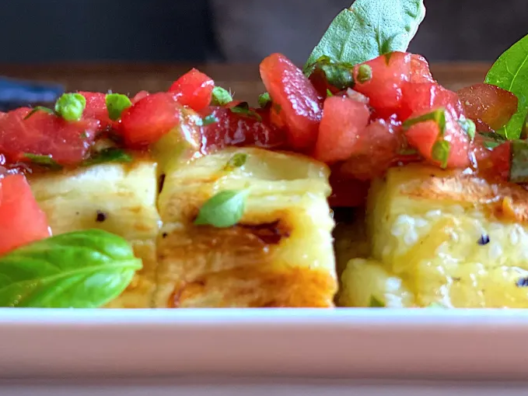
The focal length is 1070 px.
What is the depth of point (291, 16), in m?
0.92
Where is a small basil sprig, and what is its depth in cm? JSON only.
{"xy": [55, 274], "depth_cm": 24.7}
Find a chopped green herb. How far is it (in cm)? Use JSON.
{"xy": [222, 209], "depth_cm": 26.4}
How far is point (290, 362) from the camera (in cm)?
23.0
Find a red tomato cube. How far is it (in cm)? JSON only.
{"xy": [292, 100], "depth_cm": 28.6}
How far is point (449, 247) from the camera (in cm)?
26.6
